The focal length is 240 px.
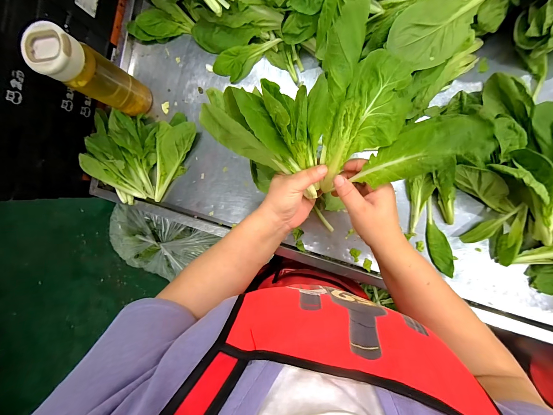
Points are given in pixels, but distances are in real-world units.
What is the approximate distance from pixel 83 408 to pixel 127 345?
71 mm

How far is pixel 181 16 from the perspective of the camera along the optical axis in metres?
0.510

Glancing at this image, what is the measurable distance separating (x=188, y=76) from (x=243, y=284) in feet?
1.523

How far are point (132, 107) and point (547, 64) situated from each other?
2.585ft

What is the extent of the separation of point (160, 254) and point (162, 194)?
28.59 inches

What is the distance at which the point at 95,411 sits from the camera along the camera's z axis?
15.5cm

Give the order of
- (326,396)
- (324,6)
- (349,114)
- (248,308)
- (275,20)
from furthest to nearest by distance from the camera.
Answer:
(275,20) > (324,6) > (349,114) > (248,308) > (326,396)

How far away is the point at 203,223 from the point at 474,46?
606mm

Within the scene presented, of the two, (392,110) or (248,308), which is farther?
(392,110)

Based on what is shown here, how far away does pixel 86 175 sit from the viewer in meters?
0.553

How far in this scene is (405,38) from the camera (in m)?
0.389

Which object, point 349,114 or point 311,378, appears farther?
point 349,114

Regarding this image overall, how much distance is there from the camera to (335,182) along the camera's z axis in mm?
326

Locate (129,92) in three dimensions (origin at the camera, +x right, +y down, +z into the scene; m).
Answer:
(-0.305, -0.238, 0.506)

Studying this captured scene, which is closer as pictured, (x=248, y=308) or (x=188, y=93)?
(x=248, y=308)

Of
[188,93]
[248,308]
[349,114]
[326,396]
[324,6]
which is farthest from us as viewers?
[188,93]

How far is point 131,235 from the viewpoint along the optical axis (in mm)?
1166

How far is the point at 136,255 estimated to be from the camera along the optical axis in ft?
3.828

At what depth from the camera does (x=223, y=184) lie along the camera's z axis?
1.745ft

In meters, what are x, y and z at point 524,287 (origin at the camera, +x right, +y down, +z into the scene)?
(0.465, 0.150, 0.460)

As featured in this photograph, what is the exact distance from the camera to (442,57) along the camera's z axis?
0.399 meters

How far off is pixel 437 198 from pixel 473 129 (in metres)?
0.238

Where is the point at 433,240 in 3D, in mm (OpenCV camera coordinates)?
(298, 64, 466)
